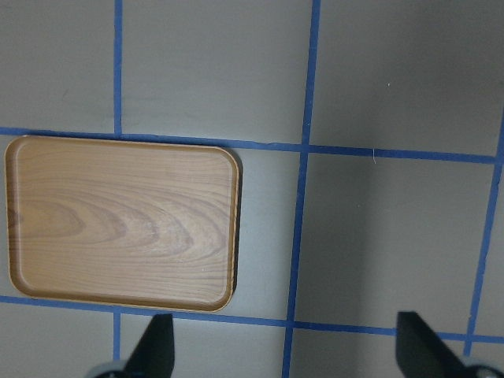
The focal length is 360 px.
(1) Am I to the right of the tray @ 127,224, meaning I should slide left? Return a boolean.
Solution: true
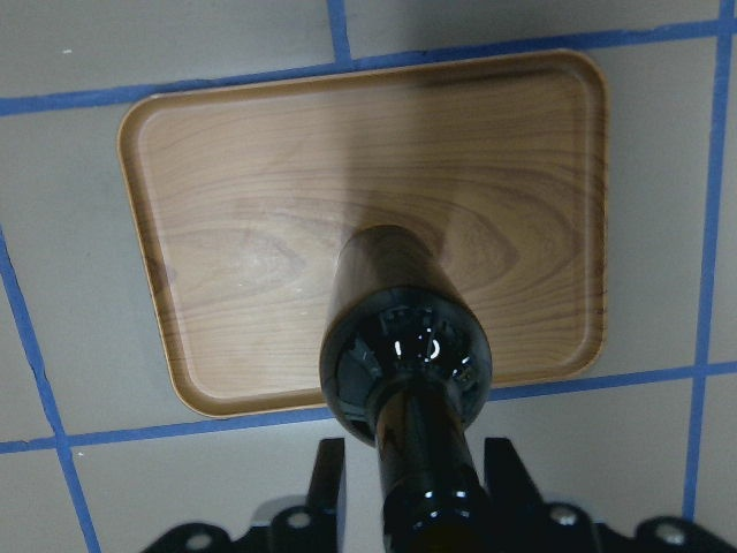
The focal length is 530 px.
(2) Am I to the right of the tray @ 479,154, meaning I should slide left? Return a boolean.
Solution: false
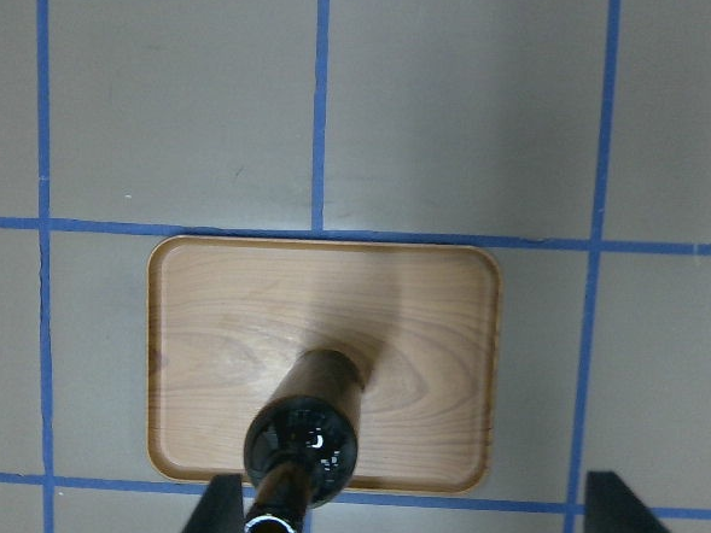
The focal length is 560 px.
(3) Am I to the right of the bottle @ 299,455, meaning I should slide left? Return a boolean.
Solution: true
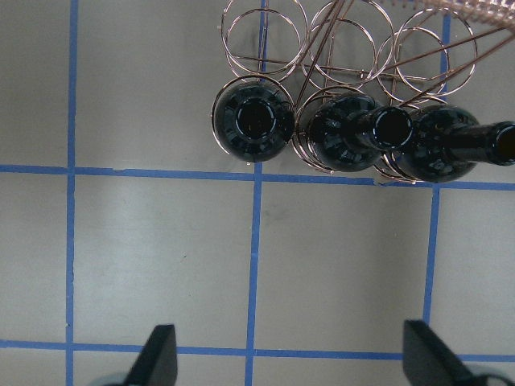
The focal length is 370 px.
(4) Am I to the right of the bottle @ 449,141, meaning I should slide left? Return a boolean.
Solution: false
